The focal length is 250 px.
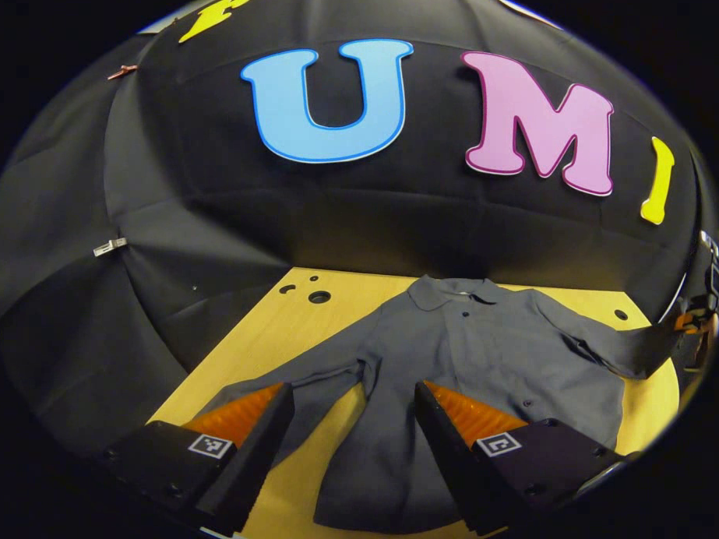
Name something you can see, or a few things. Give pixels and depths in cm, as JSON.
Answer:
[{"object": "wooden table", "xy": [291, 318], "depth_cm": 50.6}, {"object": "grey collared shirt", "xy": [477, 357], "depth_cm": 37.0}]

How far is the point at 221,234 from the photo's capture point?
611mm

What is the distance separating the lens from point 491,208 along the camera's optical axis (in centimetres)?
43.8

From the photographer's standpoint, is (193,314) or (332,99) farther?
(193,314)

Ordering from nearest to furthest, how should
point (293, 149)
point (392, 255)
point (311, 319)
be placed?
point (293, 149)
point (311, 319)
point (392, 255)

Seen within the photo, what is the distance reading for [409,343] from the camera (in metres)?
0.41

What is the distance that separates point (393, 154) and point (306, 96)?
0.700 feet

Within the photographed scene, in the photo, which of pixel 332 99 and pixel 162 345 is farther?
pixel 162 345

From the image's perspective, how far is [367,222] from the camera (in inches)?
20.80

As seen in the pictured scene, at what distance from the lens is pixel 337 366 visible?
356mm

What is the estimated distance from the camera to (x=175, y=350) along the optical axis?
1.908 ft

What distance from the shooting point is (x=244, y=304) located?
698 millimetres

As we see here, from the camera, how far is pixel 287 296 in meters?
0.58

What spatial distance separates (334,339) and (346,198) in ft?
1.04

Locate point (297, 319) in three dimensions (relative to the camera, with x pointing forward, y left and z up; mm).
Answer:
(500, 130, -119)

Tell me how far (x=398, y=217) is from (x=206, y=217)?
505mm

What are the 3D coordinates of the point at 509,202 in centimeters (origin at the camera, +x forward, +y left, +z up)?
(41.9, -30.1, 15.3)

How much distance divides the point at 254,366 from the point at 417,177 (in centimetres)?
49.0
